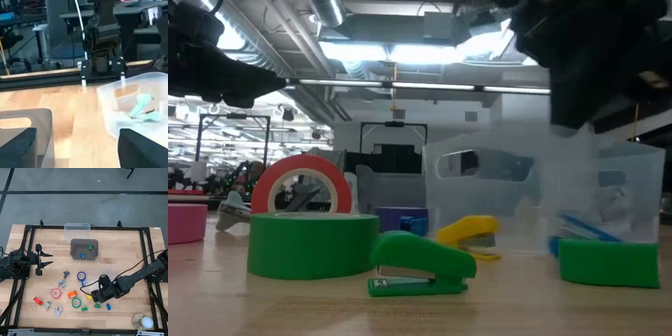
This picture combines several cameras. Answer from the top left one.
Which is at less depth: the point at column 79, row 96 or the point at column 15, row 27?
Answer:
The point at column 79, row 96.
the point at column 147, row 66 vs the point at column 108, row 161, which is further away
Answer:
The point at column 147, row 66.
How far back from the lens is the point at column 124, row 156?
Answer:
~0.098 m.
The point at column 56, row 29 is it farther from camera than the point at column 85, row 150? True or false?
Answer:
True.
